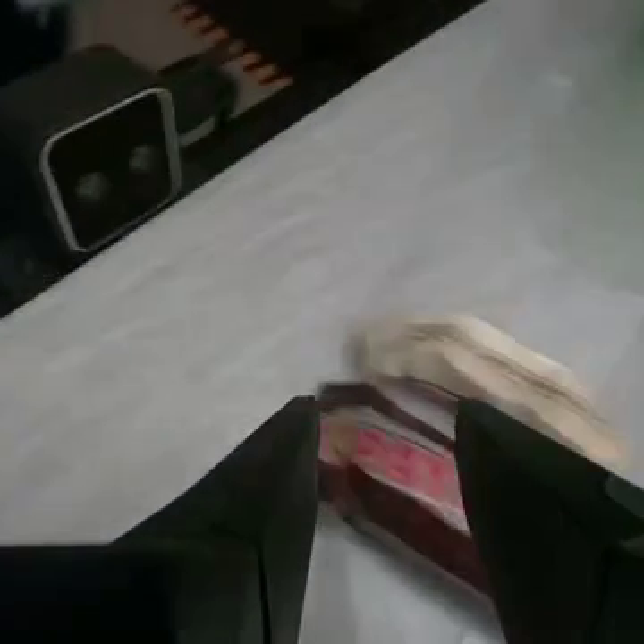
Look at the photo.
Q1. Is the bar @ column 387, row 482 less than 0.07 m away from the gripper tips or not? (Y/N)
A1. Y

